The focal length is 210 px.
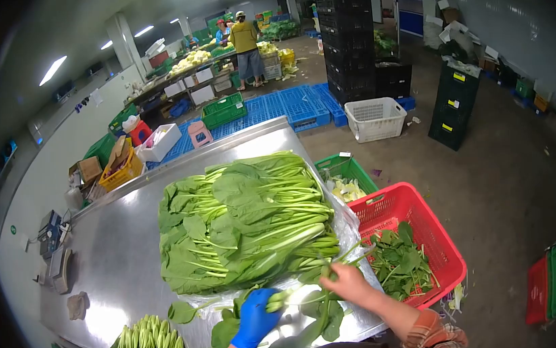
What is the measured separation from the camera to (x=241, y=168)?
0.66m

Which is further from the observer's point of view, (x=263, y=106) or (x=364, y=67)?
(x=263, y=106)

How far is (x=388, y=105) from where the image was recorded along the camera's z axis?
6.812ft

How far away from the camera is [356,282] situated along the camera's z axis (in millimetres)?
346

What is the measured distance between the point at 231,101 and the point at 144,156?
59.14 inches

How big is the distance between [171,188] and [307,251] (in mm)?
485

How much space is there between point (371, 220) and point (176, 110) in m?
4.38

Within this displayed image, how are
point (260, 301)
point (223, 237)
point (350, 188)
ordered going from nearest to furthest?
point (260, 301), point (223, 237), point (350, 188)

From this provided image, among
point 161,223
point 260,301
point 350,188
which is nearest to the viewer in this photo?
point 260,301

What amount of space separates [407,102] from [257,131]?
211.7 centimetres

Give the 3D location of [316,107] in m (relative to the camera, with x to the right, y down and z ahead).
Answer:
(0.471, -0.827, 2.476)

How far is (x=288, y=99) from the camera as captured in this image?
2.74 metres

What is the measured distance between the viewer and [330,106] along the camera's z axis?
245.8 centimetres

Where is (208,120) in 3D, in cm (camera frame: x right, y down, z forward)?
(-94.0, -70.8, 262.8)

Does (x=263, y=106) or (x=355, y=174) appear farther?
(x=263, y=106)

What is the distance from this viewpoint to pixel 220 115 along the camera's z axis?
261.6 centimetres

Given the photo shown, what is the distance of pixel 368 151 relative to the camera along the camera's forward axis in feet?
6.37

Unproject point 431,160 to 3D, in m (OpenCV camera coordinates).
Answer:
(1.542, -0.135, 1.675)

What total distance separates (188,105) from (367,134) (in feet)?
12.34

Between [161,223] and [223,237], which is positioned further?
[161,223]

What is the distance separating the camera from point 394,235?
100.9 centimetres

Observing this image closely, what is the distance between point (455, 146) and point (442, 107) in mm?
587

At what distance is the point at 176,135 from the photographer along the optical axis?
2666mm
